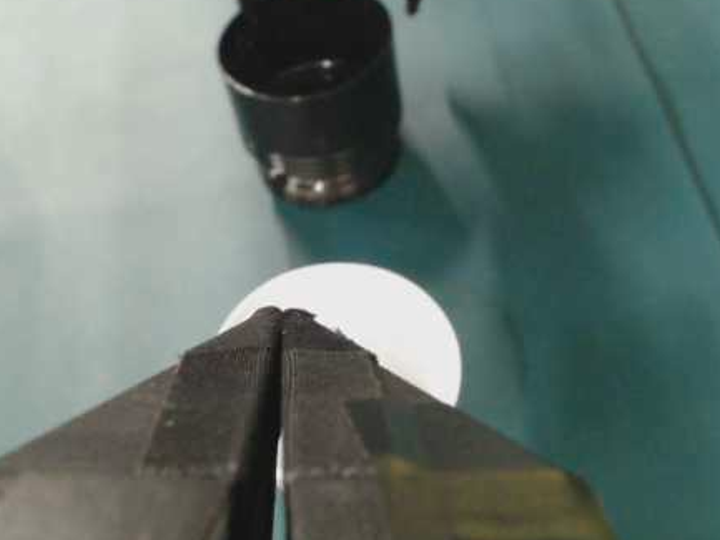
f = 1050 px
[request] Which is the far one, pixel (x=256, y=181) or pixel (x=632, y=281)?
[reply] Pixel (x=256, y=181).
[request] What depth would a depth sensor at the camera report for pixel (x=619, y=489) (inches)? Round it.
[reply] About 14 inches.
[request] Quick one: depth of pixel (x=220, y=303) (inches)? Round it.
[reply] About 17 inches.
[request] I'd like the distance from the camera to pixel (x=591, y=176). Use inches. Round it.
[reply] About 17 inches.
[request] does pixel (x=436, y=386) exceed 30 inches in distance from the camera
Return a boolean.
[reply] False
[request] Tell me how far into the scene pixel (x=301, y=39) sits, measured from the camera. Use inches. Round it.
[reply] About 18 inches.
